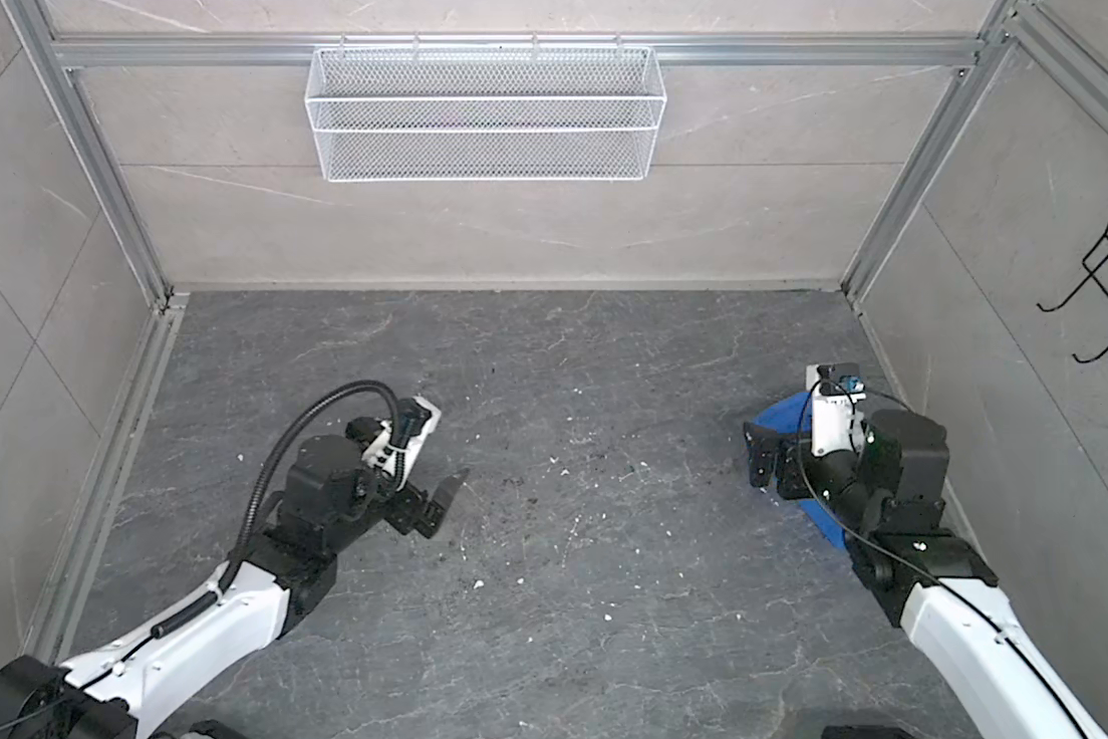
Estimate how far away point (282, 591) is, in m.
0.600
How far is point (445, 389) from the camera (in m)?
1.102
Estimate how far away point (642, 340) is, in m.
1.166
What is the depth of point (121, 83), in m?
0.989
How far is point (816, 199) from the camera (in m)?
1.137
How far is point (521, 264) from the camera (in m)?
1.242
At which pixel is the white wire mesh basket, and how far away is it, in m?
(366, 126), 0.959 m
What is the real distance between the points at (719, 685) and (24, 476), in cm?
88.2
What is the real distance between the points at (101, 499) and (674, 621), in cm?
77.6
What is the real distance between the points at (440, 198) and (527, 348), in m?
0.273
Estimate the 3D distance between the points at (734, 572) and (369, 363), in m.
0.595
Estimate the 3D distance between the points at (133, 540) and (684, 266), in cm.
93.5
